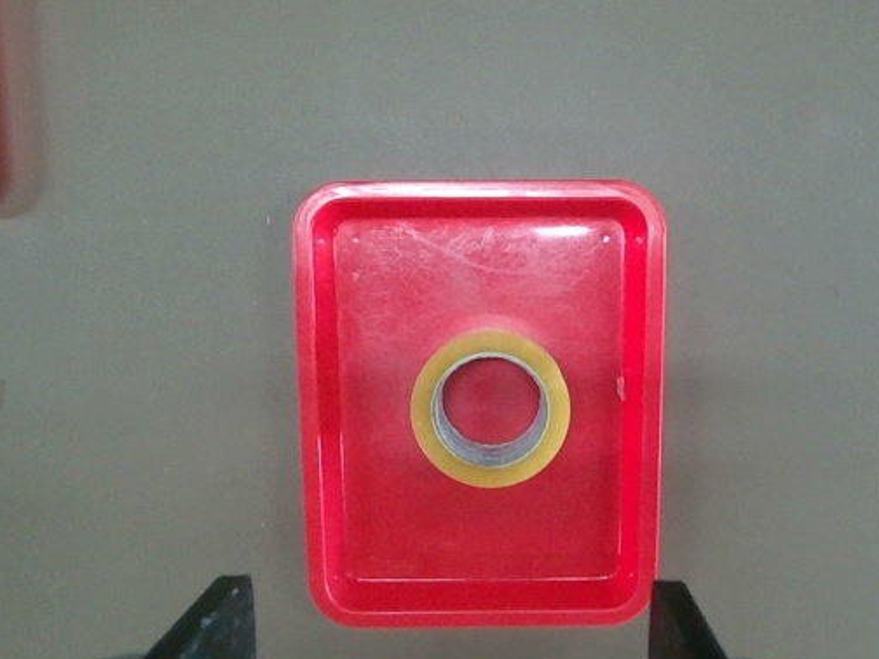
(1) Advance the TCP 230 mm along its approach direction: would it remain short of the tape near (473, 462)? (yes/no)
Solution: Yes
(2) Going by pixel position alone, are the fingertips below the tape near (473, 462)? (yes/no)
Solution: Yes
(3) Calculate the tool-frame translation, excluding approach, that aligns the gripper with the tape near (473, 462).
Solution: 7 mm left, then 56 mm down
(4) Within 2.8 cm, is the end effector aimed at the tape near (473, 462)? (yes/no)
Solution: No
